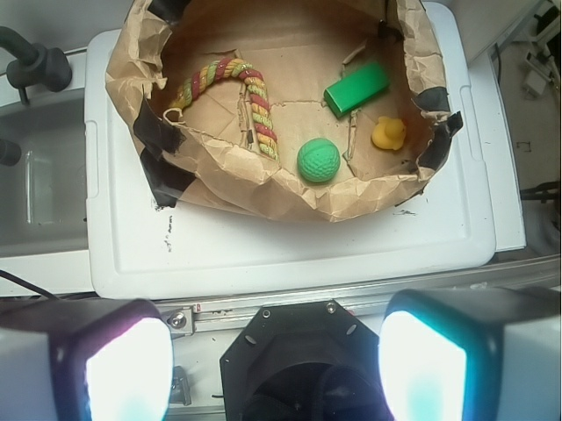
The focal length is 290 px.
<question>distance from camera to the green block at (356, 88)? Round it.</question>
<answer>0.28 meters.</answer>
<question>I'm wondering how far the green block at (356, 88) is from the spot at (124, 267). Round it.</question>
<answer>0.30 meters.</answer>
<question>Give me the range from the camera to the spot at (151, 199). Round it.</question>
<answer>0.30 meters.</answer>
